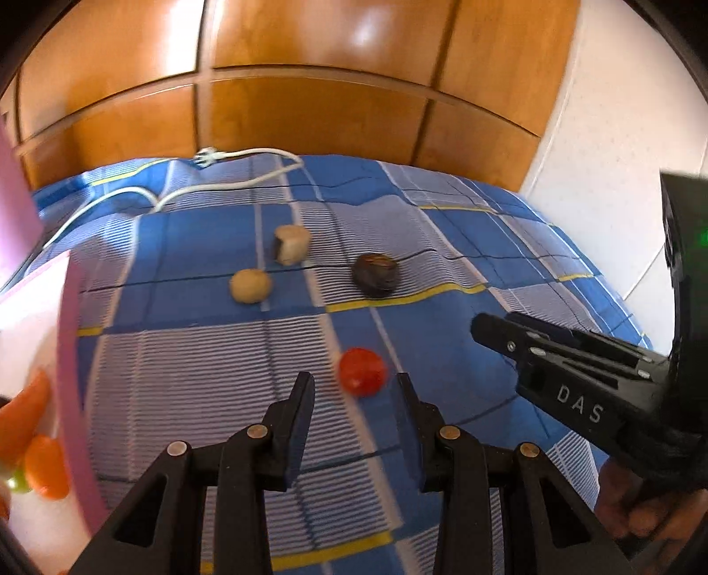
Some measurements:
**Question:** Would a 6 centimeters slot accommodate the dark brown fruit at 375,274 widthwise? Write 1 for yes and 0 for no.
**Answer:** 1

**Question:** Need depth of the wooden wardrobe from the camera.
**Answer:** roughly 31.5 centimeters

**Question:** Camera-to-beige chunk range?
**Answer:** roughly 21.3 centimeters

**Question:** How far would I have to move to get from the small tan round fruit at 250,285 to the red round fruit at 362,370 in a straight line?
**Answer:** roughly 9.7 centimeters

